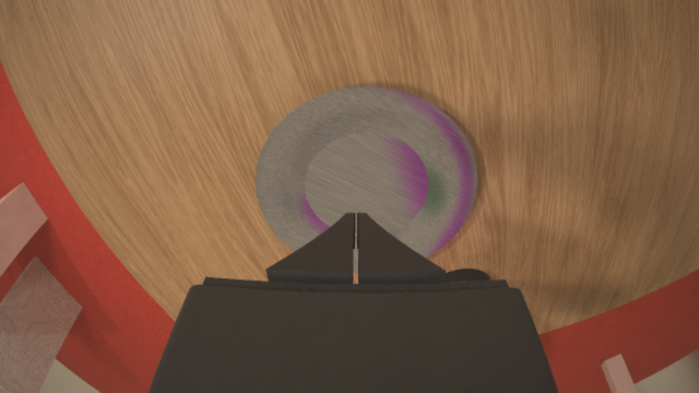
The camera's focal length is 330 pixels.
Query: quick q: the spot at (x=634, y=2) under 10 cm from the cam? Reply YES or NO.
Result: NO
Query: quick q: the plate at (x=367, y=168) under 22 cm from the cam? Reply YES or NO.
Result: NO
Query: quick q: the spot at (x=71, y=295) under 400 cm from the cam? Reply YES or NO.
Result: YES
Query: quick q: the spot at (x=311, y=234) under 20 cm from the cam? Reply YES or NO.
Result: NO
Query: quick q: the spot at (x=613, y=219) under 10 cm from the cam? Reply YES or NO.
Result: NO
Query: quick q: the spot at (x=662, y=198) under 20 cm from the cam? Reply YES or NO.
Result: NO
